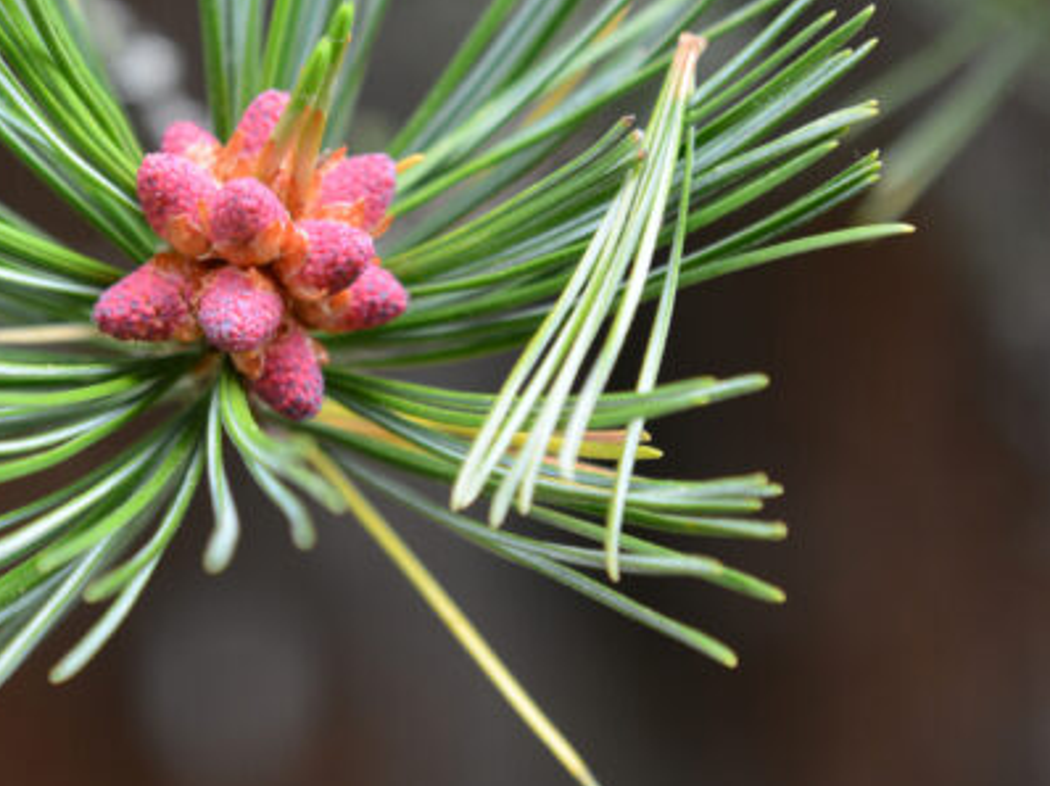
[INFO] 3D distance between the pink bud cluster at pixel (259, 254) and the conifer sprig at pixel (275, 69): 19 millimetres.
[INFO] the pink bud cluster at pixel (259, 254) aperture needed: 23 millimetres.
